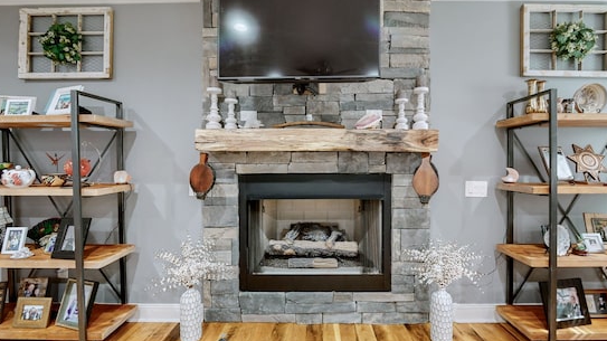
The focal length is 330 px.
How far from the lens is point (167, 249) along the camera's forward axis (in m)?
2.49

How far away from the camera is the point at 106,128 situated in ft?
7.97

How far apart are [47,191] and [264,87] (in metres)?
1.50

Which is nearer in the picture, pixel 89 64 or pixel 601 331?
pixel 601 331

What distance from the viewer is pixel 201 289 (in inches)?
95.3

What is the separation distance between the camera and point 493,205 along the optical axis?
7.78 ft

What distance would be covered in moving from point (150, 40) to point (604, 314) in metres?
3.71

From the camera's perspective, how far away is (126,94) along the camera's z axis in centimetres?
247

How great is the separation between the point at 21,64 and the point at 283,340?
106 inches

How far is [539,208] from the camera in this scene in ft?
7.73

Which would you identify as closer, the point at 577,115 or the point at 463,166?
the point at 577,115

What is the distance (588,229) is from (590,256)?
0.33 metres

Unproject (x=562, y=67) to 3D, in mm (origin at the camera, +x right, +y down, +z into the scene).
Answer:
(1869, -741, 2292)

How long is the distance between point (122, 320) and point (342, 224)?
166cm

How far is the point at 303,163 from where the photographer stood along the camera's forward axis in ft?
7.68

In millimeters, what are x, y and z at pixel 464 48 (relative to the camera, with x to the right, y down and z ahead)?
(1174, -889, 2338)

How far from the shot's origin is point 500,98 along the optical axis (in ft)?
7.66

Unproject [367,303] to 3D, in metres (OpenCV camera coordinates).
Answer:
(0.45, 0.94, 2.34)

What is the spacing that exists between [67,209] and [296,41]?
2087 mm

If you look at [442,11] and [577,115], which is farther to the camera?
[442,11]

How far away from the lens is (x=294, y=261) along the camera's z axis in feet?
8.15
